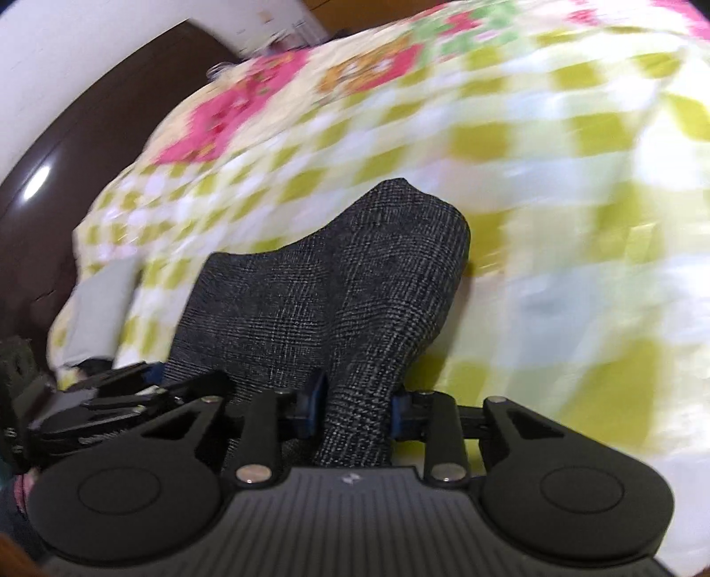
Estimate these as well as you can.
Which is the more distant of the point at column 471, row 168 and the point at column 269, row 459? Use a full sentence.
Of the point at column 471, row 168 and the point at column 269, row 459, the more distant from the viewpoint is the point at column 471, row 168.
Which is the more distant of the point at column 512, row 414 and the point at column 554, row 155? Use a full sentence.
Of the point at column 512, row 414 and the point at column 554, row 155, the more distant from the viewpoint is the point at column 554, row 155.
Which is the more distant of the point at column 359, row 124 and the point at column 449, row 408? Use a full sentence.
Of the point at column 359, row 124 and the point at column 449, row 408, the more distant from the viewpoint is the point at column 359, row 124.
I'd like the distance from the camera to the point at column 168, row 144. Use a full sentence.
Relative to the camera, the point at column 168, row 144 sits at a depth of 800 millimeters.
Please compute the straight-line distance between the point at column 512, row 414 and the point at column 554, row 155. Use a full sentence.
The direct distance between the point at column 512, row 414 and the point at column 554, row 155 works out to 214 millimeters.
